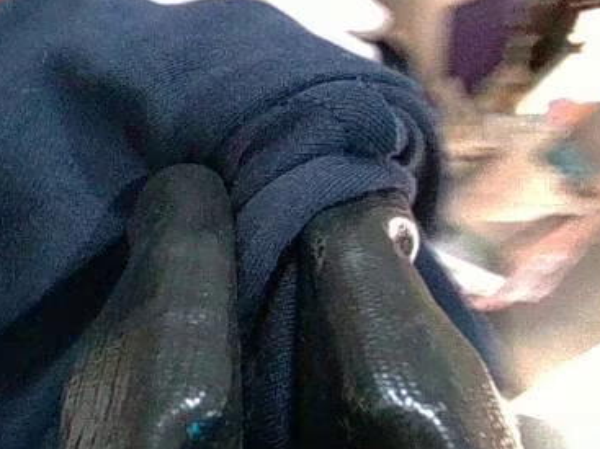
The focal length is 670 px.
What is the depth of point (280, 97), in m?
0.086
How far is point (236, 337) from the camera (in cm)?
6.3
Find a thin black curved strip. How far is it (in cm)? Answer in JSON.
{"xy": [422, 430], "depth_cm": 5.6}
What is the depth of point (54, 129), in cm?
10.6
